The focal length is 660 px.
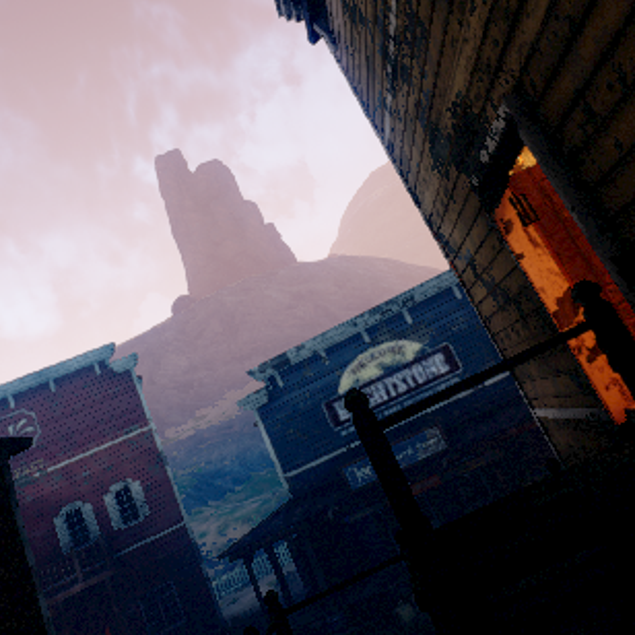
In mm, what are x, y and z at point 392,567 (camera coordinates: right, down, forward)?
(2445, 8198, 24313)

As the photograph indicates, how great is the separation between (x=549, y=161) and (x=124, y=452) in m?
26.4

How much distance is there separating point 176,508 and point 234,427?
41374 mm

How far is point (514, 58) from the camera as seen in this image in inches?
164

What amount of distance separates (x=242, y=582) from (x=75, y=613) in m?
17.3

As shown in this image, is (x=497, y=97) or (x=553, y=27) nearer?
(x=553, y=27)

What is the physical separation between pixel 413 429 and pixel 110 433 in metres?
12.6

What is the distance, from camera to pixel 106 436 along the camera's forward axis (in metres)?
28.1

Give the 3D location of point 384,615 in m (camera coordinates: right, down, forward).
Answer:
(1.95, 8.86, 22.26)

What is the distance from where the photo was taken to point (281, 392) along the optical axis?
25.2 m

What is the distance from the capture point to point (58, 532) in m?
26.7

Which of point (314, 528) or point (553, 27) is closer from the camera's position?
point (553, 27)

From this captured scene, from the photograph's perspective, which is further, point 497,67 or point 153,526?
point 153,526

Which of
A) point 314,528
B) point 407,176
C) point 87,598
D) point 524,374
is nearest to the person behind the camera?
point 524,374

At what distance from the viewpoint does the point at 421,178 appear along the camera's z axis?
8.33 m

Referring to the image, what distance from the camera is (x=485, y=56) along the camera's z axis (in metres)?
4.57

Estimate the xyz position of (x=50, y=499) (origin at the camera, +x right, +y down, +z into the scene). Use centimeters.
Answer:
(-1060, 704, 2698)

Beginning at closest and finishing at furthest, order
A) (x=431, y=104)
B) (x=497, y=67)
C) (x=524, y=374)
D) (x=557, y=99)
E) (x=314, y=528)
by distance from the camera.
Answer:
(x=557, y=99) < (x=497, y=67) < (x=431, y=104) < (x=524, y=374) < (x=314, y=528)

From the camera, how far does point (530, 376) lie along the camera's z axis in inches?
317

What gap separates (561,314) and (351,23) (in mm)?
4353

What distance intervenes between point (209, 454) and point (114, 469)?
129ft

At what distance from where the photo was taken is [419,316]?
2414cm

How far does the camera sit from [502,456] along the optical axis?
21451mm
